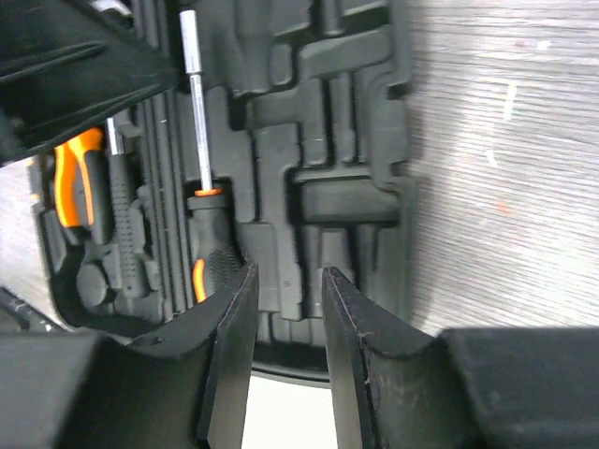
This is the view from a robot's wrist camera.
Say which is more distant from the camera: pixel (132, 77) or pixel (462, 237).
Pixel (462, 237)
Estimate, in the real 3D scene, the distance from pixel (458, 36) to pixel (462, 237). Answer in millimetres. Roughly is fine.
97 mm
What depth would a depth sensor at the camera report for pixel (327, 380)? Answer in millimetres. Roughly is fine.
198 mm
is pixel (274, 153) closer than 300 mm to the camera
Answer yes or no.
Yes
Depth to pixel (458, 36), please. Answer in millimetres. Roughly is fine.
173 mm
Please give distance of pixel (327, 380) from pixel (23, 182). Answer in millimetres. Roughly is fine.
352 mm
